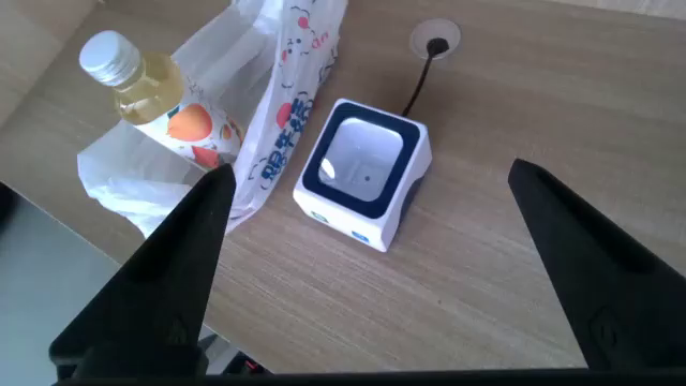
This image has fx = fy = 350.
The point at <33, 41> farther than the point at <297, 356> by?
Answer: That's about 22.2 cm.
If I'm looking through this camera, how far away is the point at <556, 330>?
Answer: 29.3 cm from the camera.
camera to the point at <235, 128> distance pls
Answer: The point at <235, 128> sits about 40.2 cm away.
